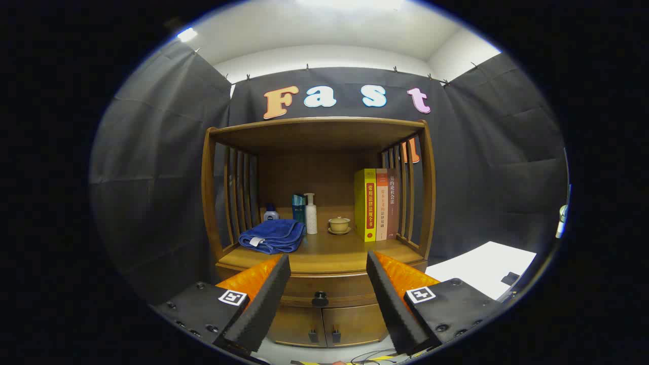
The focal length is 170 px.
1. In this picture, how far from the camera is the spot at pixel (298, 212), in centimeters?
62.2 centimeters
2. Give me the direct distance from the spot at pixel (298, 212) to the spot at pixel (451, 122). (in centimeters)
135.5 centimeters
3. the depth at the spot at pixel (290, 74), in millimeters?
977 millimeters
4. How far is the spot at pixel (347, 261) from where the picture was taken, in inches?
15.0 inches
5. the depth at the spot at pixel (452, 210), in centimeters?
99.2 centimeters
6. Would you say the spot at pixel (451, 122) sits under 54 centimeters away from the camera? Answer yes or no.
No
